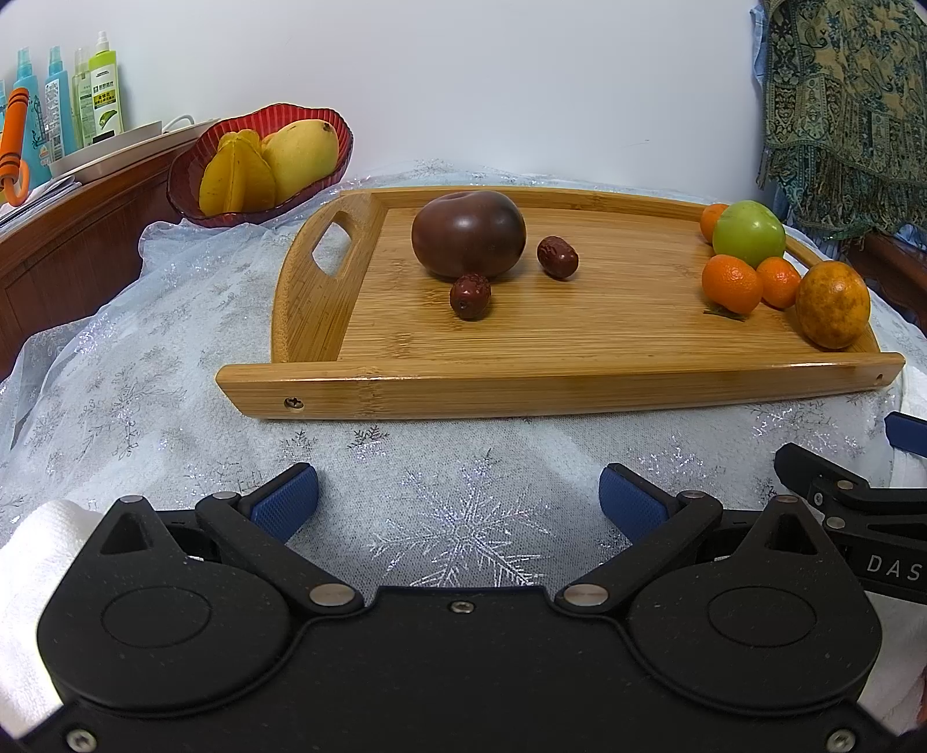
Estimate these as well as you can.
How wide must the gripper open to fit around the dark purple fruit at (471, 291)?
About 20 millimeters across.

Estimate the distance between the camera and the green apple at (748, 231).
Roughly 244 millimeters from the viewpoint.

How far apart are the green apple at (748, 231) and the wooden tray at (371, 341) in real space, point to point?
Roughly 261 millimeters.

